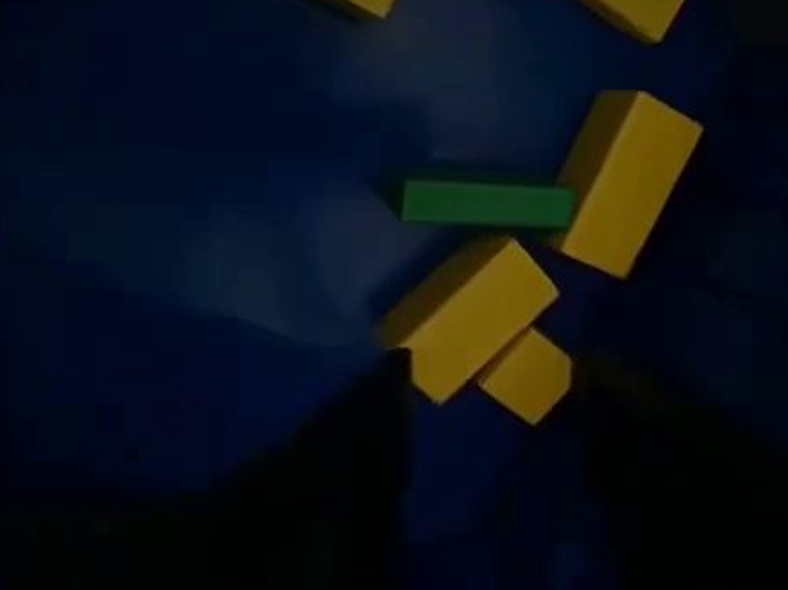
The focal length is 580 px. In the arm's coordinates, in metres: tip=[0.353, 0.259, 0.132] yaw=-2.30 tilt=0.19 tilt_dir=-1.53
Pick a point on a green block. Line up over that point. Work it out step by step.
Green block: at (440, 202)
Spot straight below the gripper: (432, 265)
Offset right in the picture ≈ 0.001 m
Offset up in the picture ≈ 0.025 m
Picture right, in the arm's axes = (cos(yaw), sin(yaw)) = (cos(-2.30), sin(-2.30)) = (-0.666, -0.746)
Picture up, in the arm's axes = (-sin(yaw), cos(yaw)) = (0.746, -0.666)
Move = offset right × picture right + offset up × picture up = 0.001 × (-0.666, -0.746) + 0.025 × (0.746, -0.666) = (0.018, -0.017) m
Target = tip + move = (0.353, 0.259) + (0.018, -0.017) = (0.371, 0.242) m
Length of the move = √(0.018² + (-0.017)²) = 0.025 m
Already lined up (within 0.02 m)? 0.025 ≥ 0.02, so no
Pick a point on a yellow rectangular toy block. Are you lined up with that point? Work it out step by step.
Yellow rectangular toy block: at (528, 376)
Spot straight below the gripper: (432, 265)
Offset right in the picture ≈ 0.032 m
Offset up in the picture ≈ -0.039 m
Picture right, in the arm's axes = (cos(yaw), sin(yaw)) = (cos(-2.30), sin(-2.30)) = (-0.666, -0.746)
Picture up, in the arm's axes = (-sin(yaw), cos(yaw)) = (0.746, -0.666)
Move = offset right × picture right + offset up × picture up = 0.032 × (-0.666, -0.746) + (-0.039) × (0.746, -0.666) = (-0.050, 0.002) m
Target = tip + move = (0.353, 0.259) + (-0.050, 0.002) = (0.303, 0.261) m
Length of the move = √((-0.050)² + 0.002²) = 0.050 m
Lined up (within 0.02 m)? 0.050 ≥ 0.02, so no
